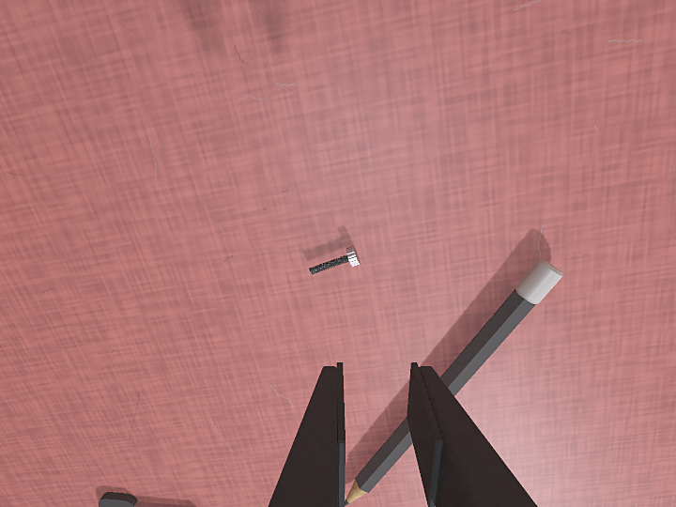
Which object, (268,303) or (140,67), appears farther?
(268,303)

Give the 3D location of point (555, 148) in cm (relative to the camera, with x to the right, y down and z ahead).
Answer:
(7.3, -3.5, 13.0)

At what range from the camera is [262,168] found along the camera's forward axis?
5.37 inches

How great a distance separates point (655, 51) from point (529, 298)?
0.280 ft

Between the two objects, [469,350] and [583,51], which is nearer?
[583,51]

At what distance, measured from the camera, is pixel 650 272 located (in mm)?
145

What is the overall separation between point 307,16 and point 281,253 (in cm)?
7.9

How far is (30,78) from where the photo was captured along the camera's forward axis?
128mm

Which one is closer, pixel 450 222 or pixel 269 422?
pixel 450 222

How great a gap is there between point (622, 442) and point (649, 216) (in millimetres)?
107

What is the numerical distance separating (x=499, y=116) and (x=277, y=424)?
0.157m

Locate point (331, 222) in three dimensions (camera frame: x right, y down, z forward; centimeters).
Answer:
(-0.2, -1.2, 14.3)

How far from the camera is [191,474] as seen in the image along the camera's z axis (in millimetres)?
194

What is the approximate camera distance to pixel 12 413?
0.600 ft

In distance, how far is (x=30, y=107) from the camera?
0.132 meters

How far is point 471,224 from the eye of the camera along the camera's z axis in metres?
0.141

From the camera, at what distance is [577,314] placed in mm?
153
